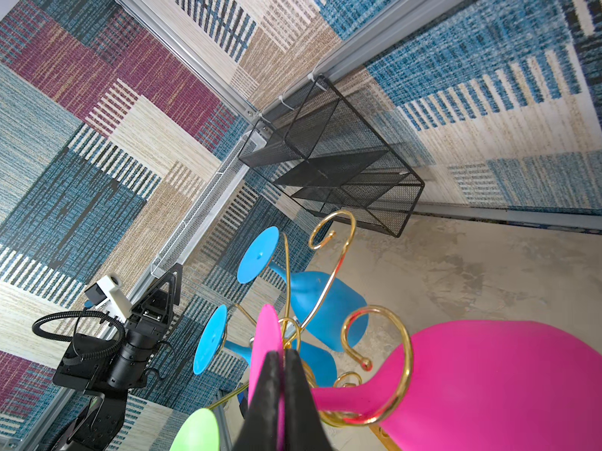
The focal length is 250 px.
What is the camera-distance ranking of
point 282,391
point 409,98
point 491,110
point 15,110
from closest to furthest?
point 282,391, point 491,110, point 409,98, point 15,110

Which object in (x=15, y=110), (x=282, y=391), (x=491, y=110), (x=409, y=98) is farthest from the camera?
(x=15, y=110)

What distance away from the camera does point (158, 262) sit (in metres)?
0.67

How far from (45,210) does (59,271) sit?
146mm

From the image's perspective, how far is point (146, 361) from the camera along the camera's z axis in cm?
44.0

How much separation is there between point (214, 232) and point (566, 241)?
2.473 feet

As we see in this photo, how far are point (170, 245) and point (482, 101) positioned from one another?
0.72 meters

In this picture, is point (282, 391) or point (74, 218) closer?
point (282, 391)

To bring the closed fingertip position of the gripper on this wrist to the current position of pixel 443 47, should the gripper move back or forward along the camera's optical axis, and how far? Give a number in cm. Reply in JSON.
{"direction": "forward", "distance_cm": 23.7}

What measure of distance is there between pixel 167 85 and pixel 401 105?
1.970 ft

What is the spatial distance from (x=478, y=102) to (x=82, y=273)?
0.90m

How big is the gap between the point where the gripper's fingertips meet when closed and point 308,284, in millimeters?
229

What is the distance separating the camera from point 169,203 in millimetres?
701

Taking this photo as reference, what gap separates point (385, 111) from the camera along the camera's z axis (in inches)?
18.85

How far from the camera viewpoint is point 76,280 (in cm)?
61.6

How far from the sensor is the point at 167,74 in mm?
658

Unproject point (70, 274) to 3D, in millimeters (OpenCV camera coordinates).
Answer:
(-596, 117, 609)

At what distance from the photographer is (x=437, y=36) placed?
1.069 ft

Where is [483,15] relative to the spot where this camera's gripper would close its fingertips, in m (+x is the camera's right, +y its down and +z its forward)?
(0.201, -0.259, 0.191)

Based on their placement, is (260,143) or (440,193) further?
(260,143)

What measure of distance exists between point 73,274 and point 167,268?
23.7 cm

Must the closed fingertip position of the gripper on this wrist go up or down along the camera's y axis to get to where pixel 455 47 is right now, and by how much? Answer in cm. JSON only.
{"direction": "up", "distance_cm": 25.5}

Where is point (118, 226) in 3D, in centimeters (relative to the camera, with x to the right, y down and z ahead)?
(-49.4, 0.2, 64.8)

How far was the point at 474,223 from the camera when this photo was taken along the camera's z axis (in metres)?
0.52

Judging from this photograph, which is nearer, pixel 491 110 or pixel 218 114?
pixel 491 110

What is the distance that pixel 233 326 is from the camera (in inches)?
33.11

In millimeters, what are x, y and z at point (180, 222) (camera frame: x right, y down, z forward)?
(-357, -8, 722)
